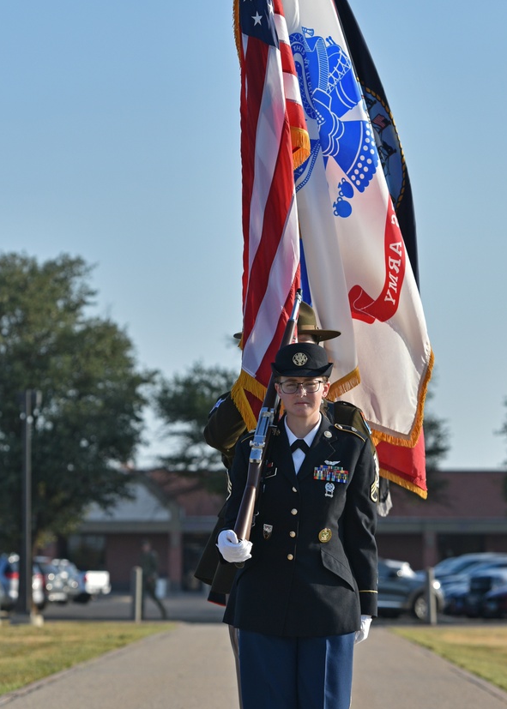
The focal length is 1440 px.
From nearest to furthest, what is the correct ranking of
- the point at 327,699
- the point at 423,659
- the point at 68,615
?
the point at 327,699 → the point at 423,659 → the point at 68,615

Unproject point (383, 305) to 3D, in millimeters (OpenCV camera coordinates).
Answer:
(755, -283, 8319)

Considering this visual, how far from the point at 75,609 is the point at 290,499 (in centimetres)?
3831

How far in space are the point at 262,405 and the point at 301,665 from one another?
3.74 ft

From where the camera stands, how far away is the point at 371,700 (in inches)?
514

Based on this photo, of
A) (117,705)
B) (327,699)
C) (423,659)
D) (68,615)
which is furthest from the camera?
(68,615)

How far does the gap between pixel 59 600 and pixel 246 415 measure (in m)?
38.9

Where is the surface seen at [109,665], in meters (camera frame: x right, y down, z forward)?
(-1.62, 3.51, 16.52)

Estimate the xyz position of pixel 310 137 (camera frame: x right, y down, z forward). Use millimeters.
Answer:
(341, -1289, 8503)

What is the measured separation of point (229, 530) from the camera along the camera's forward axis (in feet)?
19.3

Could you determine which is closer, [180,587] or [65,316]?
[65,316]

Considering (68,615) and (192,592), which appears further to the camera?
(192,592)

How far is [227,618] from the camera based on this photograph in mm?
6096

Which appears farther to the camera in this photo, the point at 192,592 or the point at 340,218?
the point at 192,592

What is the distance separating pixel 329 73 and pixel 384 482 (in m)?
2.56

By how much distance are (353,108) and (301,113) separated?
64cm

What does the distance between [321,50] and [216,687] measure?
23.3 feet

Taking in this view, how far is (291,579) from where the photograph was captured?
5.87m

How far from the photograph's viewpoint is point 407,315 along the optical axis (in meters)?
8.37

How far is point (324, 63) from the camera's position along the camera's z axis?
8711 mm

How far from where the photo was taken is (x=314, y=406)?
19.7 ft

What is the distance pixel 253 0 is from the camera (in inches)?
321

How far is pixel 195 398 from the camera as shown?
4985cm
